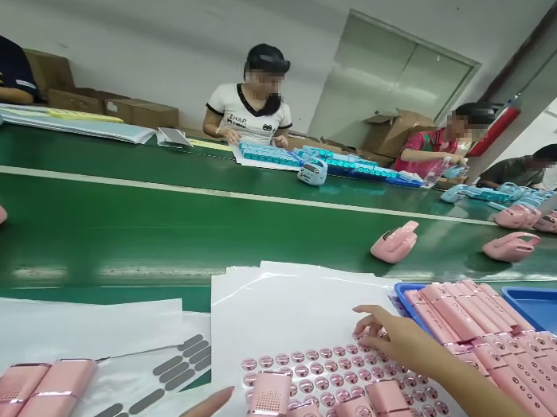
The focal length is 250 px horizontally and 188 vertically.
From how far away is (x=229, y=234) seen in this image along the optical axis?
158.6cm

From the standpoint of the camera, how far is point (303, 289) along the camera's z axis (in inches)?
15.53

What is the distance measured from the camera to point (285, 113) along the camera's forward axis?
1.52 metres

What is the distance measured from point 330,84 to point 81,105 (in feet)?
7.64

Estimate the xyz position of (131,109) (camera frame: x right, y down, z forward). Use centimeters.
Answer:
(-115.6, -100.8, 228.6)

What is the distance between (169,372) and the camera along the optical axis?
23.8 cm

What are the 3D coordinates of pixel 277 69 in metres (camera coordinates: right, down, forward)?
(0.004, -0.780, 1.248)

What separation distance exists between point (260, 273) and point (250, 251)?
4.170 ft

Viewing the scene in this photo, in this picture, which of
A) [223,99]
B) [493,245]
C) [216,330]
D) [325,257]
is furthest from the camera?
[325,257]

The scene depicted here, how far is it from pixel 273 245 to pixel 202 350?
138.1cm

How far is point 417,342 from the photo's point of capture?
9.46 inches

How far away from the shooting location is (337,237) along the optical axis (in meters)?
1.56

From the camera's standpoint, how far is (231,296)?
13.81 inches

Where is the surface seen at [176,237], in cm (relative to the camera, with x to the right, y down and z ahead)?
(-62.8, 24.6, 155.9)

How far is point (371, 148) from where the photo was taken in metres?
3.28

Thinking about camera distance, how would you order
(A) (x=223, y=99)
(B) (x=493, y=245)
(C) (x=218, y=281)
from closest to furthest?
1. (C) (x=218, y=281)
2. (B) (x=493, y=245)
3. (A) (x=223, y=99)

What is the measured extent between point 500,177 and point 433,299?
2.56 m

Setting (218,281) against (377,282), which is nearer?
(218,281)

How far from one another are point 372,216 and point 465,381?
1344 millimetres

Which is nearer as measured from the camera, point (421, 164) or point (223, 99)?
point (223, 99)

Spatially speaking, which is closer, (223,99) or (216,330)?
(216,330)

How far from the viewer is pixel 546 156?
1.92 m

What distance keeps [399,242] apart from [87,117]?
1.28m
